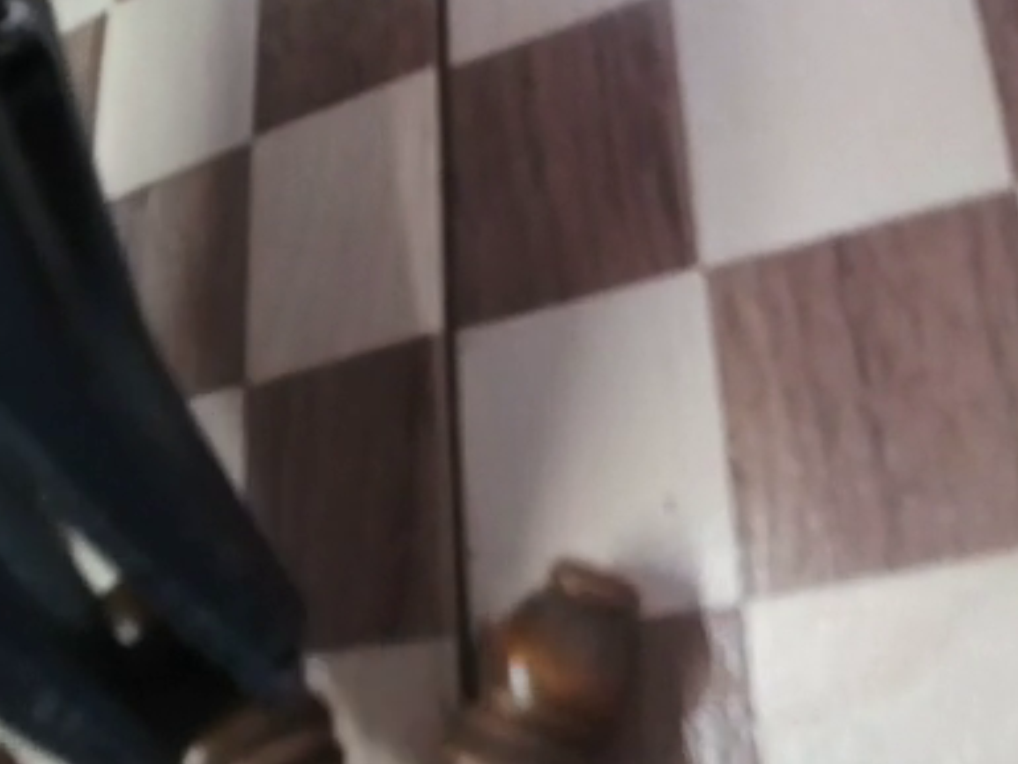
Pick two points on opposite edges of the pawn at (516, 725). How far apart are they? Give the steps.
Actual size ≈ 1.1 cm
Opposite edges: (471, 708), (592, 754)
Size in the image = √((592 - 471)² + (754 - 708)²) = 129 px
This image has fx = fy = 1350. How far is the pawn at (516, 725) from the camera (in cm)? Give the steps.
Distance = focal length · actual size / size in the image = 1350 · 1.1 / 129 = 11.5 cm
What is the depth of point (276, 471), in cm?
14.1
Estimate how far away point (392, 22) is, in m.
0.15
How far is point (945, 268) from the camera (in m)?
0.12
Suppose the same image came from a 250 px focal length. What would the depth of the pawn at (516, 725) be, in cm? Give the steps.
Distance = focal length · actual size / size in the image = 250 · 1.1 / 129 = 2.1 cm
